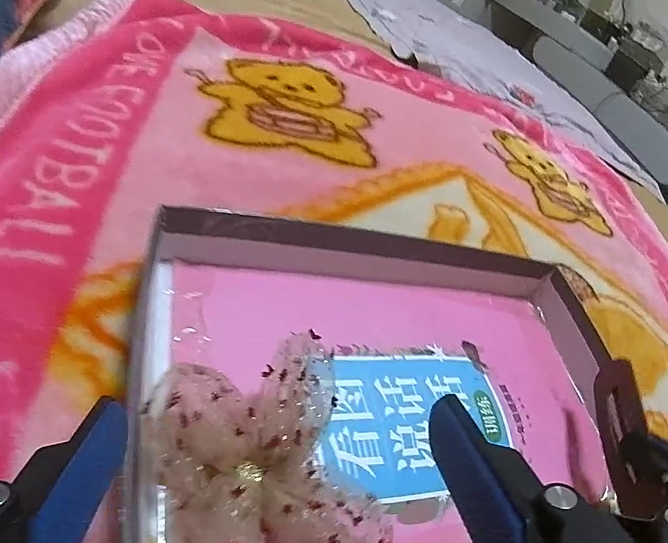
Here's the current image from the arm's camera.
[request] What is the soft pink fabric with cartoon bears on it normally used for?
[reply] It is normally used to keep someone warm, such as on a bed.
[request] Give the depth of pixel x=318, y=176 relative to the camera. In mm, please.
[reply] 363 mm
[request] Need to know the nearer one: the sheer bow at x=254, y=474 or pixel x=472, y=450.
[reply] pixel x=472, y=450
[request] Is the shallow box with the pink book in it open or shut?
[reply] Open
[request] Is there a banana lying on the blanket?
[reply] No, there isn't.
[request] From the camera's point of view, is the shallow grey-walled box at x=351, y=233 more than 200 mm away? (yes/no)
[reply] yes
